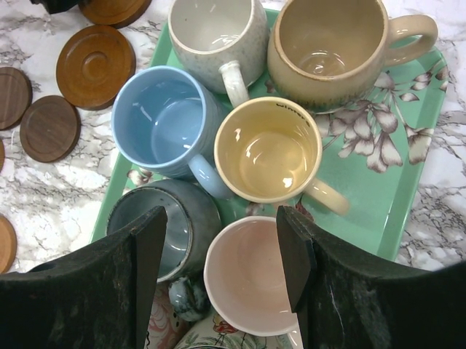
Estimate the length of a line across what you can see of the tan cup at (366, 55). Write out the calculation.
Actual span ≈ 13.8 cm
Endpoints: (268, 55), (420, 55)
Span in the image = 420 − 268 = 152 px
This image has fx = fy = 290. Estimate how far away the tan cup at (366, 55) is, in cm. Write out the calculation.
Depth = focal length × actual span / span in the image = 290 × 13.8 / 152 = 26.3 cm
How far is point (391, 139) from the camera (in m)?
0.288
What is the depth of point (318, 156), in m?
0.206
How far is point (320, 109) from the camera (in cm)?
25.4
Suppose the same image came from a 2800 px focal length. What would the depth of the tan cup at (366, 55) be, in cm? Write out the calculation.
Depth = focal length × actual span / span in the image = 2800 × 13.8 / 152 = 254.2 cm
